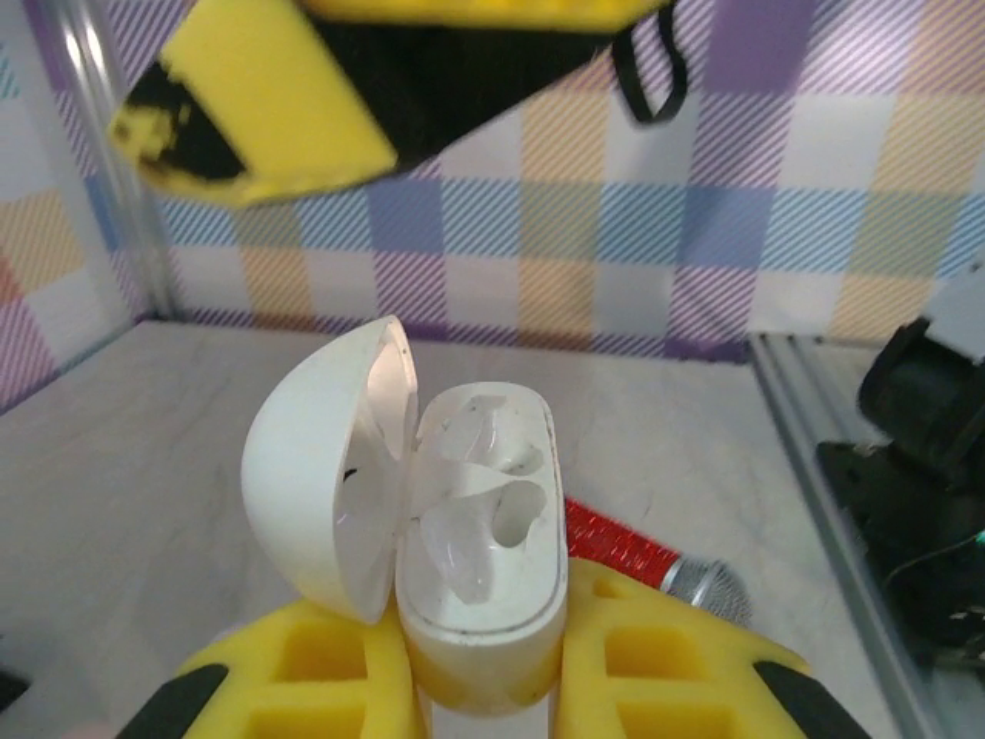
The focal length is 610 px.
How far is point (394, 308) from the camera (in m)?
0.757
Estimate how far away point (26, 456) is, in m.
0.508
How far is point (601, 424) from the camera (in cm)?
53.8
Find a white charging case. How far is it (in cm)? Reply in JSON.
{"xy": [363, 499], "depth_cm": 6.8}
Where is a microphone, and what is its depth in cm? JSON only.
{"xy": [705, 584], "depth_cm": 32.6}
